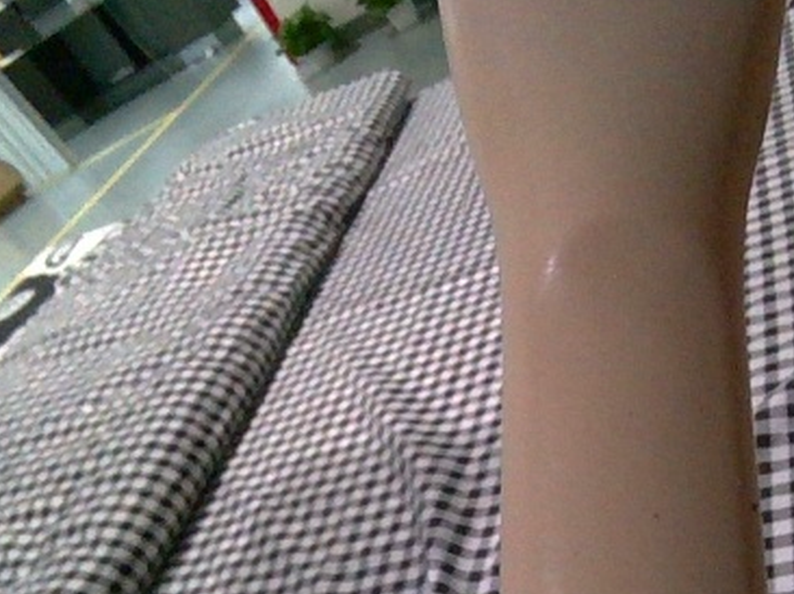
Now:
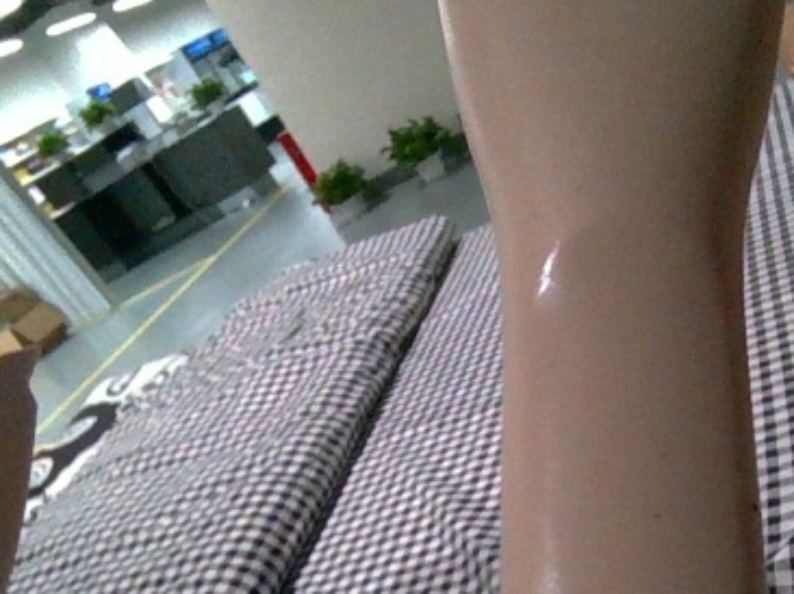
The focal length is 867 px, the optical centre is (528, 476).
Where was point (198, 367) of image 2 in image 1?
[132, 238]
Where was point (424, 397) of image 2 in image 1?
[364, 275]
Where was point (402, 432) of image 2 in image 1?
[340, 313]
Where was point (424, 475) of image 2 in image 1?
[357, 362]
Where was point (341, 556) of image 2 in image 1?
[269, 448]
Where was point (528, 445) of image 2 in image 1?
moved
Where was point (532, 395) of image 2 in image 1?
moved
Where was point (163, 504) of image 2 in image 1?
[87, 390]
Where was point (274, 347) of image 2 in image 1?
[210, 218]
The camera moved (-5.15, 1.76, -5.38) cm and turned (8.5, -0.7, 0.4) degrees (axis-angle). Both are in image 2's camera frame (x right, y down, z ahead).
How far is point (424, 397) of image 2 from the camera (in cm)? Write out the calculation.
Same point in image 1: (364, 275)
Lens distortion: small
Without the rotation = (364, 275) rotated by (-8.5, 0.7, -0.4) degrees = (378, 408)
Disparity in x = 378 − 424 = -46 px
Pixels from centre = 378 − 528 = -150 px
Depth = (focal length × move right − pixels from centre × move ahead) / disparity = (867 × (-5.15) − (-150) × (-5.38)) / (-46) = (-4465.05 − 807) / (-46) = -5272.05 / (-46) = 114.6 cm
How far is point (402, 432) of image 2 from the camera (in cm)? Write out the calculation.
Same point in image 1: (340, 313)
Lens distortion: small
Without the rotation = (340, 313) rotated by (-8.5, 0.7, -0.4) degrees = (353, 445)
Disparity in x = 353 − 402 = -49 px
Pixels from centre = 353 − 528 = -175 px
Depth = (focal length × move right − pixels from centre × move ahead) / disparity = (867 × (-5.15) − (-175) × (-5.38)) / (-49) = (-4465.05 − 941.5) / (-49) = -5406.55 / (-49) = 110.3 cm
